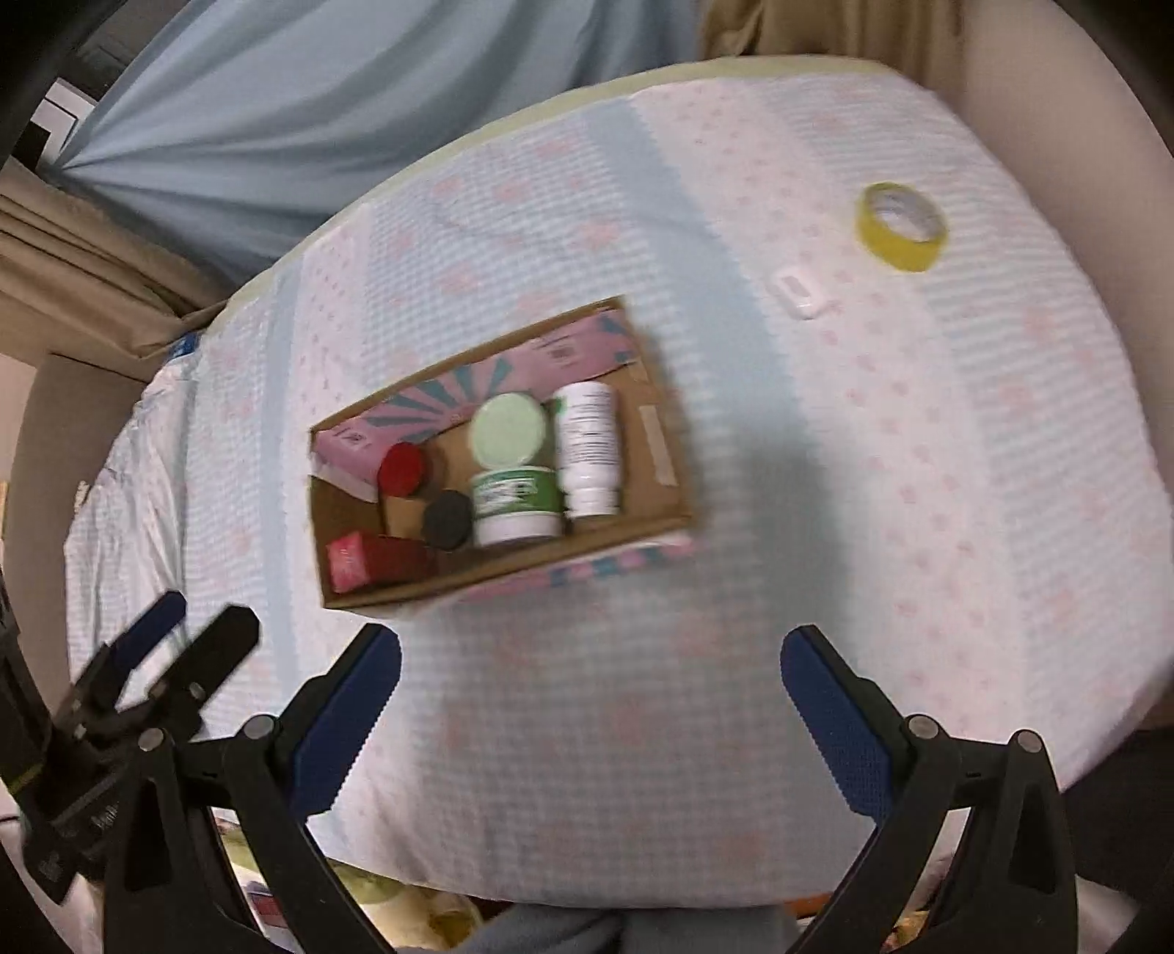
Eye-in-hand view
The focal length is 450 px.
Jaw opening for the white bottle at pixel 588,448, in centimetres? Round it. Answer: 5 cm
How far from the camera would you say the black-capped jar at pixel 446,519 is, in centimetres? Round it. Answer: 36 cm
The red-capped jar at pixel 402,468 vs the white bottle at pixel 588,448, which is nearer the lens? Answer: the white bottle
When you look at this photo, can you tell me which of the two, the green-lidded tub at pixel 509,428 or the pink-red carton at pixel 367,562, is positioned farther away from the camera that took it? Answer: the green-lidded tub
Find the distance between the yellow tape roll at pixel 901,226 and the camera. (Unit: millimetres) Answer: 312 mm
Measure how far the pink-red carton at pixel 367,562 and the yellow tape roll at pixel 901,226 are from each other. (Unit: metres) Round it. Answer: 0.58 m
